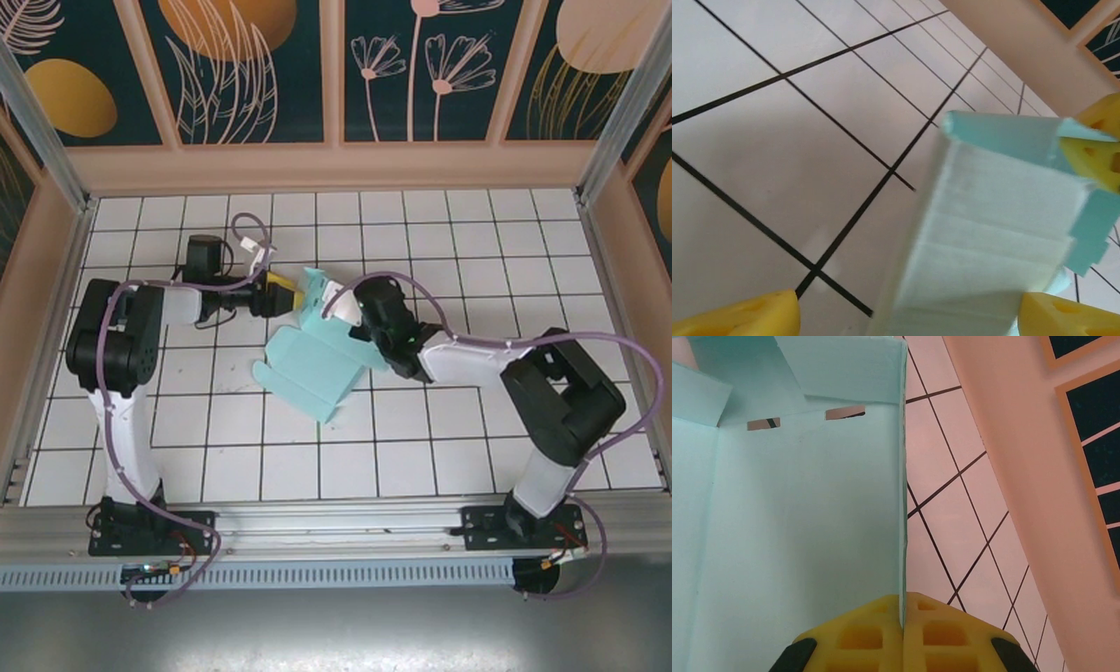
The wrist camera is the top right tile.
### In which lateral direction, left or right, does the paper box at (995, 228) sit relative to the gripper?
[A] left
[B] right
[B]

